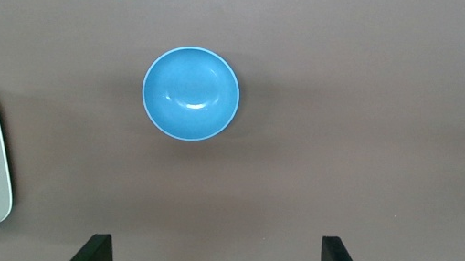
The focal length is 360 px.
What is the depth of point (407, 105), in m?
0.57
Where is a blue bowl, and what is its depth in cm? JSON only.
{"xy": [190, 87], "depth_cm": 53.5}
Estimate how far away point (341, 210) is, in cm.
61.2
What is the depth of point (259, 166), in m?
0.58
